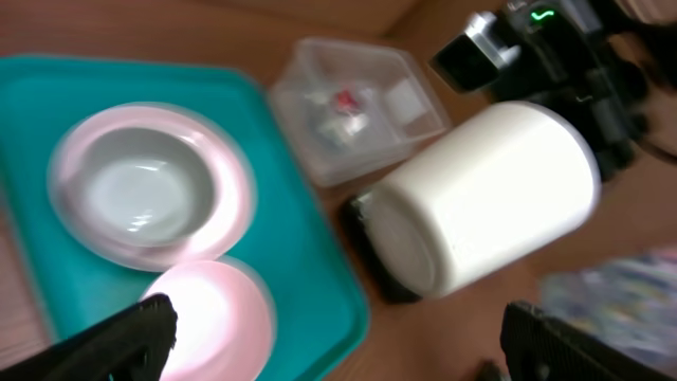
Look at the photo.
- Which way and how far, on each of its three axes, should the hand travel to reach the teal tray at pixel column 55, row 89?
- Estimate: 0.285m left, 0.014m up and 0.280m forward.
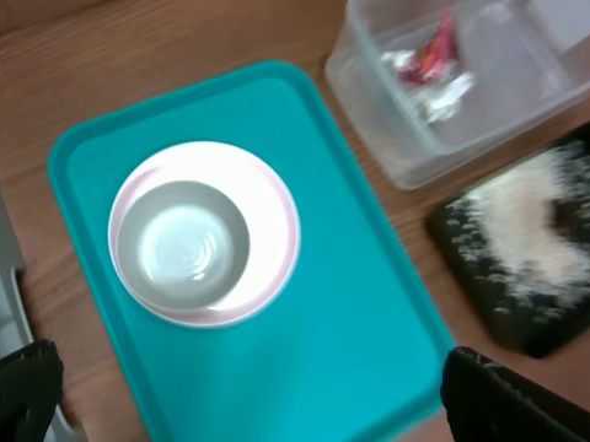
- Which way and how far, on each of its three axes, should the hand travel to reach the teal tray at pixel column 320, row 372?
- Estimate: 0.065m right, 0.236m down and 0.219m forward.
